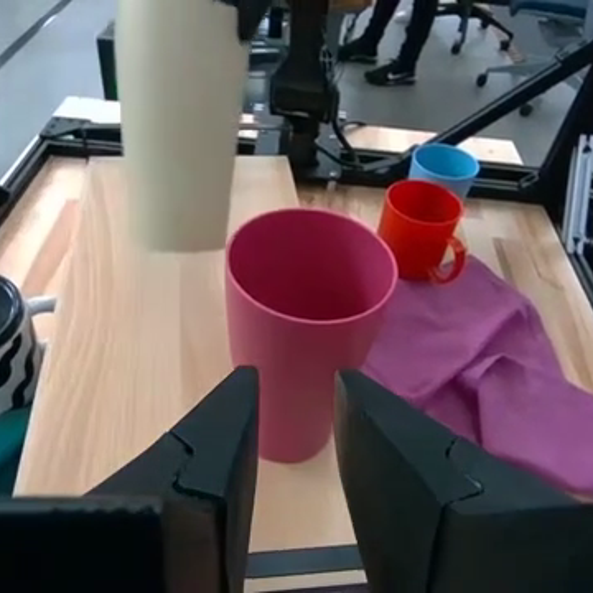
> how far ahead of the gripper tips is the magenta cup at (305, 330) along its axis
0.104 m
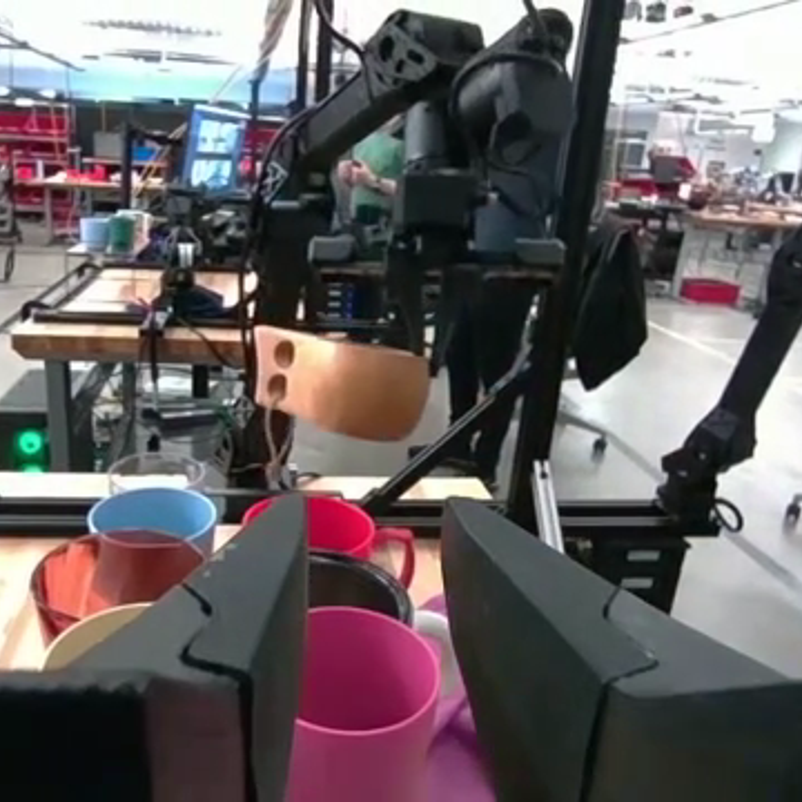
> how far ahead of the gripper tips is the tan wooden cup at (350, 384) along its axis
0.392 m
